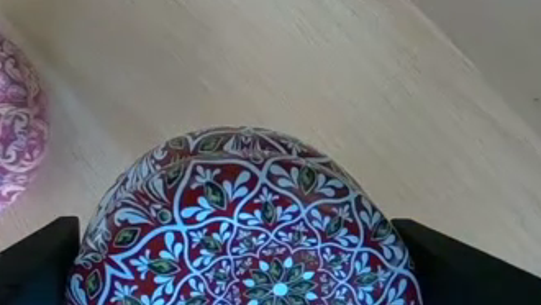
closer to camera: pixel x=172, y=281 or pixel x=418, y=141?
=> pixel x=172, y=281
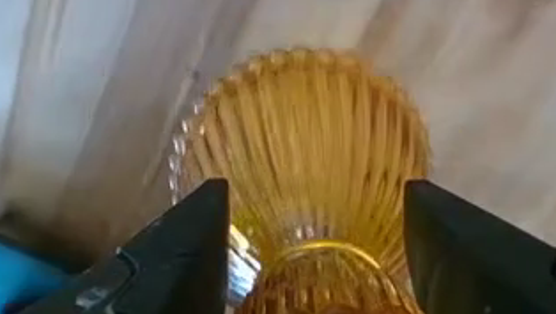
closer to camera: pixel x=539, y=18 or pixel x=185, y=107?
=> pixel x=539, y=18
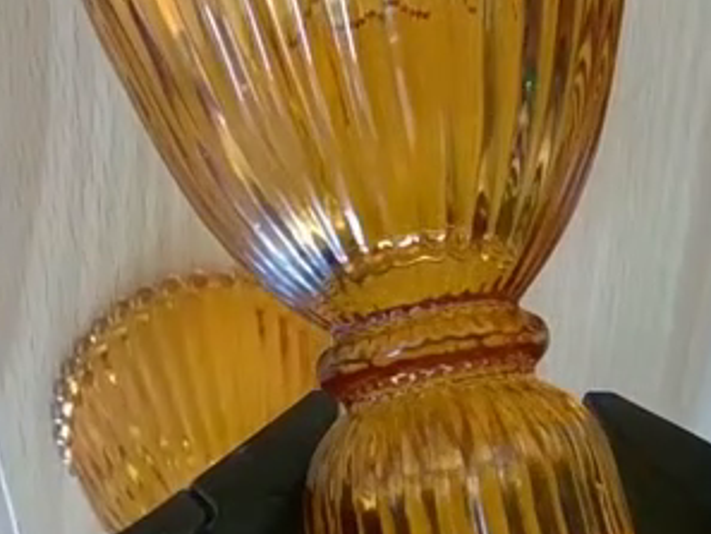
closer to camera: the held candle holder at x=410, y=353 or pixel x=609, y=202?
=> the held candle holder at x=410, y=353
